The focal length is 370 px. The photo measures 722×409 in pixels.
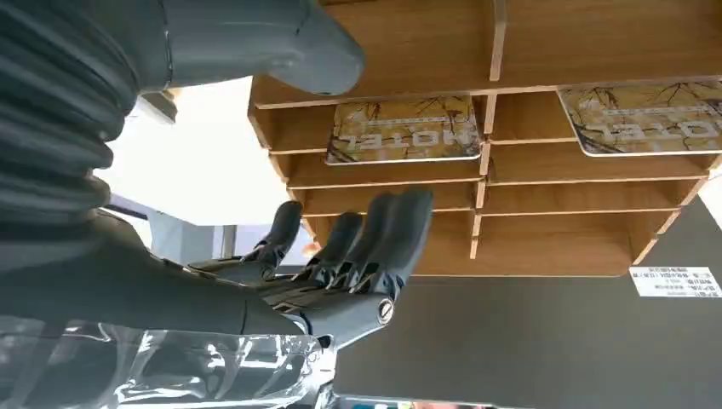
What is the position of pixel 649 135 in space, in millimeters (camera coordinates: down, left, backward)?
(-24, -97, -123)

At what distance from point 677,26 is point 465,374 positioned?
10.40 inches

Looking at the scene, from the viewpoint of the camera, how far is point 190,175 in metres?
0.483

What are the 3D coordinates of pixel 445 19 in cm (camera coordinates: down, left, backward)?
(-8.3, -3.7, -16.2)

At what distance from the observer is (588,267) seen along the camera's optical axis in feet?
0.771

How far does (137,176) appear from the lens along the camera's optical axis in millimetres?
489

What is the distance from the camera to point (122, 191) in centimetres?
54.8

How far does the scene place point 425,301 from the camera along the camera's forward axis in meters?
0.340

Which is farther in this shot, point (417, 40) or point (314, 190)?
point (314, 190)

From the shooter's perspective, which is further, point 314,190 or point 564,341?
point 564,341

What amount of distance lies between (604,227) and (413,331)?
172 millimetres

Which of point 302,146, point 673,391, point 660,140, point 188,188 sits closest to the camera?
point 660,140

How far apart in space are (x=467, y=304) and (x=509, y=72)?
24.0 centimetres

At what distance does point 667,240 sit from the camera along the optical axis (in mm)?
357

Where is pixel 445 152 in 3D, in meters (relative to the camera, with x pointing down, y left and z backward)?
(-0.019, -0.029, -0.128)

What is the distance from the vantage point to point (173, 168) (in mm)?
460

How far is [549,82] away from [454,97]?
3.6cm

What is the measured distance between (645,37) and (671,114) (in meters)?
0.038

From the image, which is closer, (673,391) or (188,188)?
(673,391)

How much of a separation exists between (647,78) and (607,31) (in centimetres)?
2.6

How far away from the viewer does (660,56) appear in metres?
0.140

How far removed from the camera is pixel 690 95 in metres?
0.135

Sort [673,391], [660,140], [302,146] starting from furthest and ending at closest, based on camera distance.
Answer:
[673,391] → [302,146] → [660,140]
